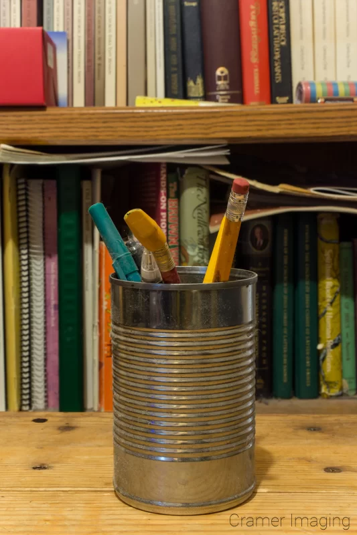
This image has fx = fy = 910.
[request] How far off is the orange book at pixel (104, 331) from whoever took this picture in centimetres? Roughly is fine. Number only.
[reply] 106
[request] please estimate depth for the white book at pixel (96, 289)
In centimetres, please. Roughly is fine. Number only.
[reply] 106
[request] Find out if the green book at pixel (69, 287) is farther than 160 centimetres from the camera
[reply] no
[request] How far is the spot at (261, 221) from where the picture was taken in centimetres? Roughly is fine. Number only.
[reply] 107
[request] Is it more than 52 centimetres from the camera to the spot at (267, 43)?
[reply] yes
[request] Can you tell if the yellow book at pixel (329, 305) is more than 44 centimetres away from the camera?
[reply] yes
